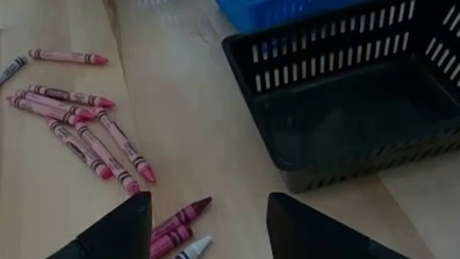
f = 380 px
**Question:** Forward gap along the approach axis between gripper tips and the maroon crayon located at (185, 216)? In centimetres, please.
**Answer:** It's 10.5 cm.

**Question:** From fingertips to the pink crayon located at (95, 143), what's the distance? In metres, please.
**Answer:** About 0.189 m straight-line.

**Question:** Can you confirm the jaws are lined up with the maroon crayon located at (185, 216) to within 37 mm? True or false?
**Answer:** false

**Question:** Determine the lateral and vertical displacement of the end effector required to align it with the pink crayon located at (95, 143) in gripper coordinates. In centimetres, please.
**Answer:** The alignment correction needed for the pink crayon located at (95, 143) in the gripper's frame is 7.3 cm to the left and 3.9 cm down.

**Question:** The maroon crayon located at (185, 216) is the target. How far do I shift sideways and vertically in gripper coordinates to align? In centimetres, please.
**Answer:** Go 0.7 cm to the left and 6.3 cm down.

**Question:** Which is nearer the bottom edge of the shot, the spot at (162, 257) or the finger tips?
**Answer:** The spot at (162, 257) is closer to the bottom edge than the finger tips.

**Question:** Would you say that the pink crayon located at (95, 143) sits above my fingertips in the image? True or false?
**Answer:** True.

